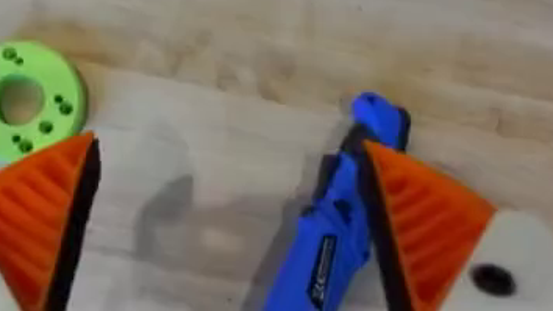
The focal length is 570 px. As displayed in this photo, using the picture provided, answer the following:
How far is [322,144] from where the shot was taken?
0.442 m

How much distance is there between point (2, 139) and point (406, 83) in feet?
1.008

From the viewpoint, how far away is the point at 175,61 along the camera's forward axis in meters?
0.431

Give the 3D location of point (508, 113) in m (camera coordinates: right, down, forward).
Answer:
(0.182, -0.034, 0.473)

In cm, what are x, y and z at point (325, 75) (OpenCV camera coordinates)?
(3.8, -6.3, 45.1)

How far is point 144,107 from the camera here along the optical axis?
422 millimetres

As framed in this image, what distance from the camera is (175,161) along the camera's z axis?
420 mm

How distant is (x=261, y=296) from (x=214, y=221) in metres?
0.064

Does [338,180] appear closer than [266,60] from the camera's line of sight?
Yes

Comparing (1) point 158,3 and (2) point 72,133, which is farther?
(1) point 158,3

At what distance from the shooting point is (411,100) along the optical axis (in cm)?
46.0

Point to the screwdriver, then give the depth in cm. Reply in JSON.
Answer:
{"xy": [319, 258], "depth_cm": 38.4}

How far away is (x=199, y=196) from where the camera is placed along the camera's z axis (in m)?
0.420

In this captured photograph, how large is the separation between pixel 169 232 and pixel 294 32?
18.3cm

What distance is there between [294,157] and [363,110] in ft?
0.205

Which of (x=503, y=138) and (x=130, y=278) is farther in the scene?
(x=503, y=138)

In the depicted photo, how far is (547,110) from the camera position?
0.479m

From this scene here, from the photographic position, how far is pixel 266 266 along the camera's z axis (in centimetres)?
42.2
